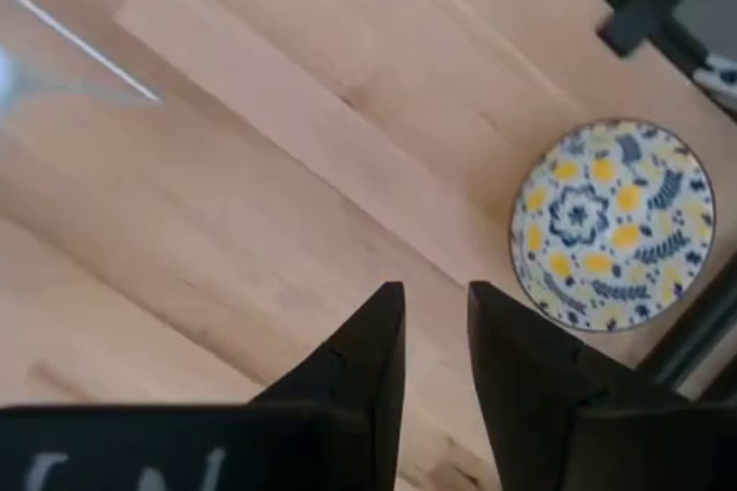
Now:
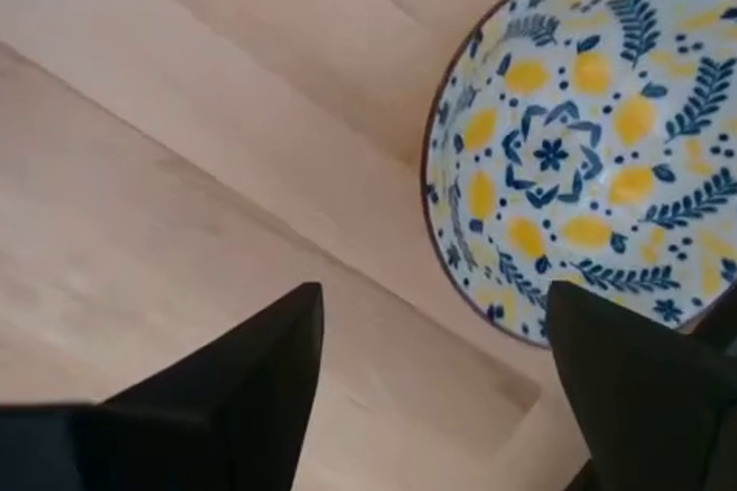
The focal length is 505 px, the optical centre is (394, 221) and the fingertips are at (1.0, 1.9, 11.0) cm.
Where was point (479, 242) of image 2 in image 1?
[533, 265]
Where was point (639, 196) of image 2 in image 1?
[630, 243]
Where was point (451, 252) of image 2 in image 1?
[521, 270]
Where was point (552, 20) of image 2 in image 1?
[582, 144]
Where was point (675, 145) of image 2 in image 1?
[652, 214]
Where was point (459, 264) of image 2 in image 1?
[525, 277]
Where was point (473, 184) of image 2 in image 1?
[530, 231]
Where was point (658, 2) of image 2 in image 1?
[640, 140]
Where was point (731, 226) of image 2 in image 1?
[681, 264]
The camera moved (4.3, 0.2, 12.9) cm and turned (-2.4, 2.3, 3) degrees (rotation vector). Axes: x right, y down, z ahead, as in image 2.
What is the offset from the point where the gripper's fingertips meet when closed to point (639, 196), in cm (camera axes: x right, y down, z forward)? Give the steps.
Same point in image 1: (630, 243)
Lens distortion: small
With the camera's turn undone = (630, 243) rotated by (2.4, -2.3, -3) degrees = (606, 210)
Shift in x = 606 − 639 = -33 px
Pixels from centre = 606 − 394 = 212 px
Depth = (focal length × move right − pixels from centre × move ahead) ÷ shift = (505 × 4.3 − 212 × 12.9) ÷ (-33) = (2171.5 − 2734.8) ÷ (-33) = -563.3 ÷ (-33) = 17.1 cm
Right of the camera = (x − centre x) × depth ÷ focal length = (639 − 394) × 17.1 ÷ 505 = 8.3 cm
Down from the camera = (y − centre y) × depth ÷ focal length = (196 − 221) × 17.1 ÷ 505 = -0.8 cm
From the fingertips = (right, down, depth) − fingertips = (8.3, -0.8, 17.1) − (1.0, 1.9, 11.0) = (7.3, -2.7, 6.1) cm
Between the fingers? no
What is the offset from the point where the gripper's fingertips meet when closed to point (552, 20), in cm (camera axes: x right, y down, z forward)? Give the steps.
Same point in image 1: (582, 144)
Lens distortion: small
With the camera's turn undone = (582, 144) rotated by (2.4, -2.3, -3) degrees = (556, 114)
Shift in y = 114 − 20 = 94 px
Pixels from centre = 114 − 221 = -107 px
Depth = (focal length × move down − pixels from centre × move ahead) ÷ shift = (505 × 0.2 − (-107) × 12.9) ÷ 94 = (101 − (-1380.3)) ÷ 94 = 1481.3 ÷ 94 = 15.8 cm
Right of the camera = (x − centre x) × depth ÷ focal length = (552 − 394) × 15.8 ÷ 505 = 4.9 cm
Down from the camera = (y − centre y) × depth ÷ focal length = (20 − 221) × 15.8 ÷ 505 = -6.3 cm
From the fingertips = (right, down, depth) − fingertips = (4.9, -6.3, 15.8) − (1.0, 1.9, 11.0) = (3.9, -8.2, 4.8) cm
Between the fingers? no
